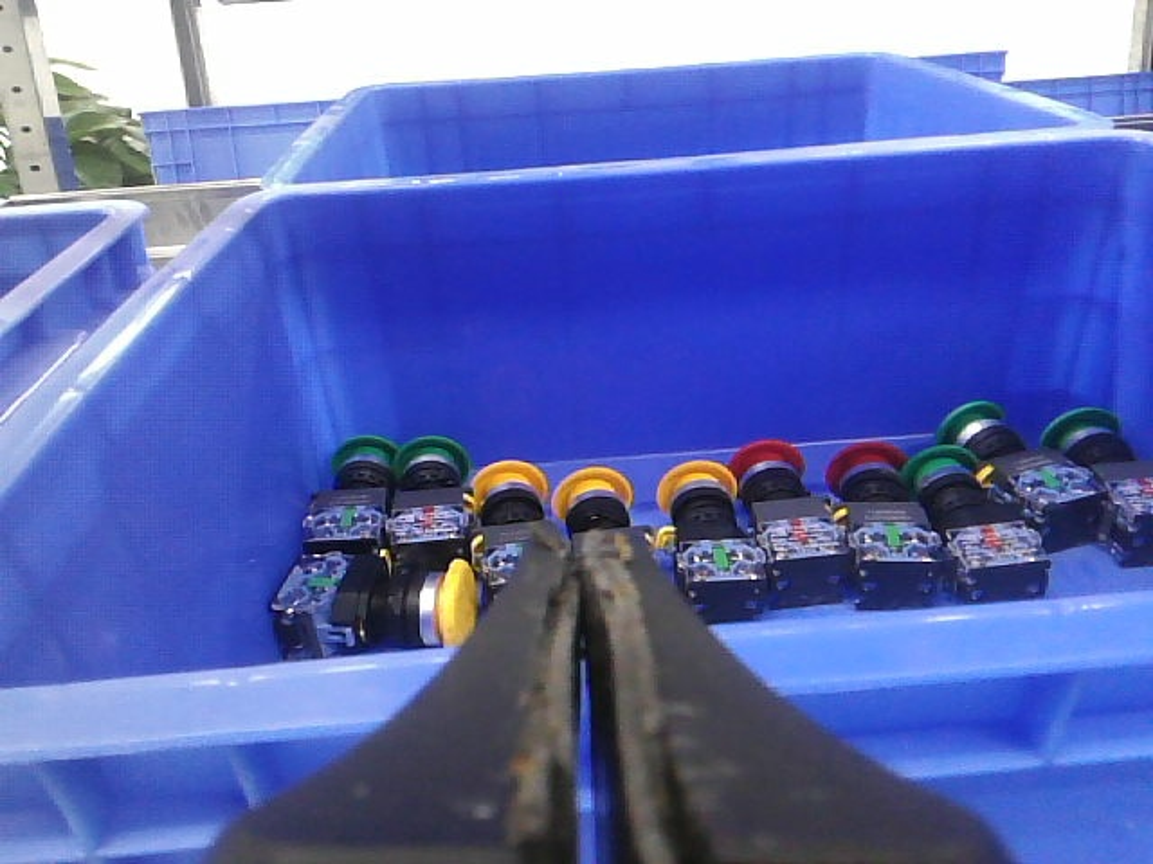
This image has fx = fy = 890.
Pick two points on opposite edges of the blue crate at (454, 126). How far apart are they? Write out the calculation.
Real size ≈ 42.2 cm
Opposite edges: (302, 138), (1001, 87)
Size in the image = √((1001 - 302)² + (138 - 87)²) = 701 px
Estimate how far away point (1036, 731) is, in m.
0.16
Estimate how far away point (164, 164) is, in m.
1.37
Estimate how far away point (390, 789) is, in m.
0.06
